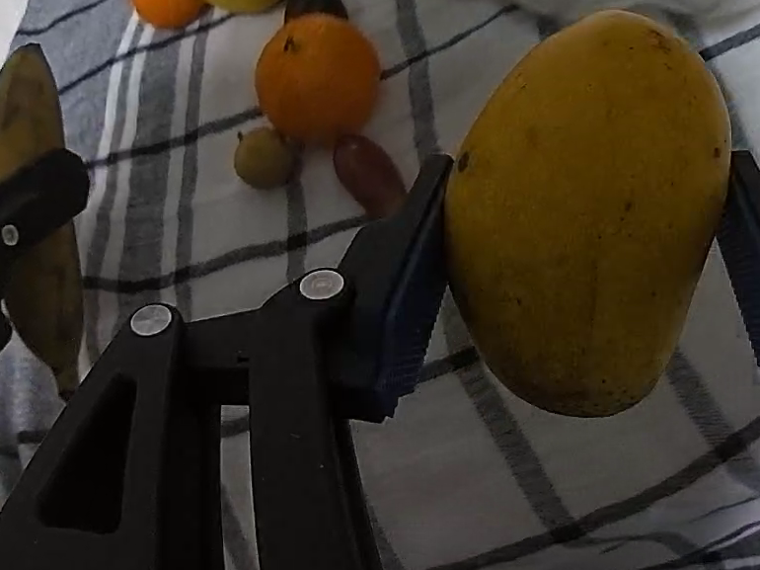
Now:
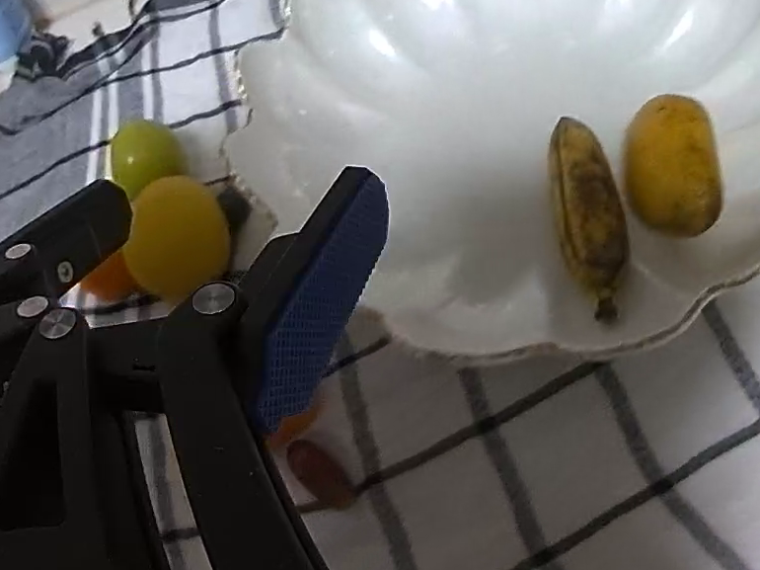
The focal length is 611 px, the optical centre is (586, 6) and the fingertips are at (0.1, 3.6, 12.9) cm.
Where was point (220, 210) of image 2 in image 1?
out of view
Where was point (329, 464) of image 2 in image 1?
[381, 164]
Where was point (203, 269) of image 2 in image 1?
out of view
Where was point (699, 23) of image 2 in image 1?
out of view
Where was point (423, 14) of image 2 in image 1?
out of view
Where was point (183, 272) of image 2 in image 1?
out of view
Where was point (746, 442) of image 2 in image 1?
out of view
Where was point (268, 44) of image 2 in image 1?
out of view
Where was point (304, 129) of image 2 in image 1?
out of view
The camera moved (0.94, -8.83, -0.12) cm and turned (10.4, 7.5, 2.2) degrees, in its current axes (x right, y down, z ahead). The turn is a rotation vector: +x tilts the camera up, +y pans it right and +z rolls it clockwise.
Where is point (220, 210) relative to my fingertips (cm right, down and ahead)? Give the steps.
Match in image 1: out of view, so can't triangulate
Depth ≈ 24.2 cm
Right of the camera ≈ -17.5 cm
Down from the camera ≈ 9.8 cm
From the fingertips = (right, down, depth) − fingertips = (-17.5, 9.8, 24.2) − (0.1, 3.6, 12.9) = (-17.6, 6.2, 11.3) cm
Between the fingers? no
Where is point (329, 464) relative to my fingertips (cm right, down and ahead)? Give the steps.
Match in image 1: (381, 164)
Lens distortion: too large to triangulate
Depth ≈ 16.8 cm
Right of the camera ≈ -9.8 cm
Down from the camera ≈ 17.4 cm
From the fingertips = (right, down, depth) − fingertips = (-9.8, 17.4, 16.8) − (0.1, 3.6, 12.9) = (-9.9, 13.8, 3.9) cm
Between the fingers? no
